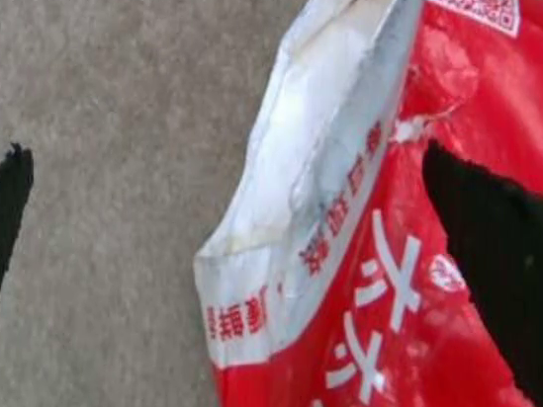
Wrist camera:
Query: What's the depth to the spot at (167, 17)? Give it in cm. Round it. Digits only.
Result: 19
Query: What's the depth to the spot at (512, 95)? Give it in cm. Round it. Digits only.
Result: 16
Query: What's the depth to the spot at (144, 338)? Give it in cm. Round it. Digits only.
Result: 16
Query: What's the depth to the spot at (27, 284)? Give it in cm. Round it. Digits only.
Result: 17
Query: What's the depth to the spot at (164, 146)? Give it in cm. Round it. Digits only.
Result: 18
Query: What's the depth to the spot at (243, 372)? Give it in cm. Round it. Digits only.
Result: 13
